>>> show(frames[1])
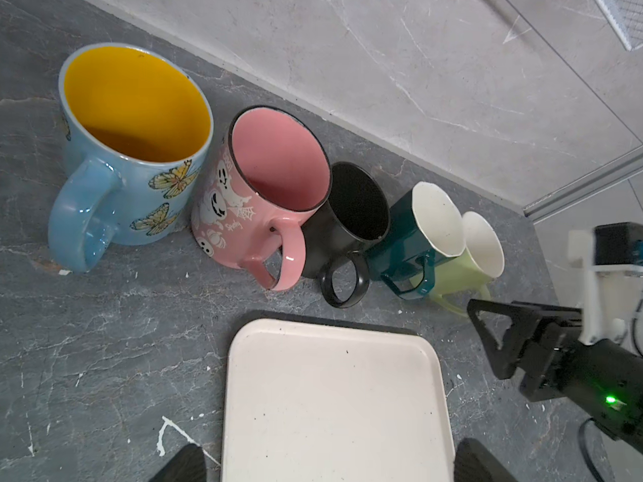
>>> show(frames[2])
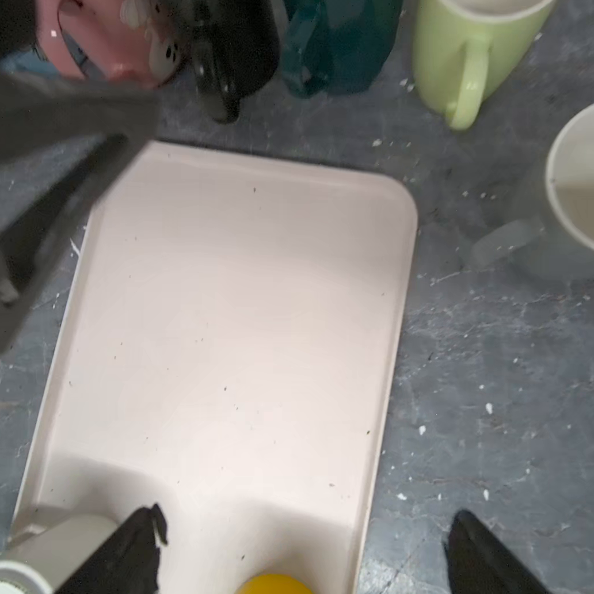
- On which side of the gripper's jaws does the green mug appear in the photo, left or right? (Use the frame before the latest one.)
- right
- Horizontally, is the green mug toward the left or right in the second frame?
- right
